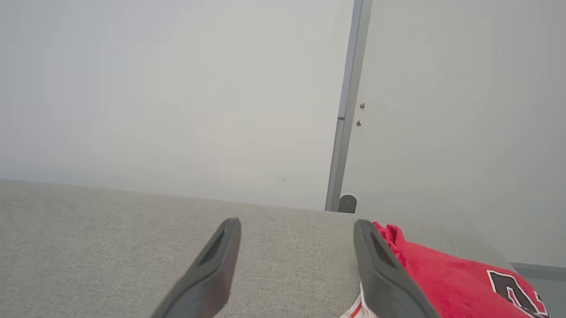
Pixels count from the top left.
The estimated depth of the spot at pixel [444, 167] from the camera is sixty centimetres.
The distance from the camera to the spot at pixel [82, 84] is fifty-six centimetres.
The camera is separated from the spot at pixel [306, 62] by fifty-two centimetres.
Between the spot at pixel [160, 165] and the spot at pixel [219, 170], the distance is thirteen centimetres.
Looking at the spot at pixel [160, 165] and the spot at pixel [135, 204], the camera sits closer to the spot at pixel [135, 204].
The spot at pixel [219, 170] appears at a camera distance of sixty-two centimetres.
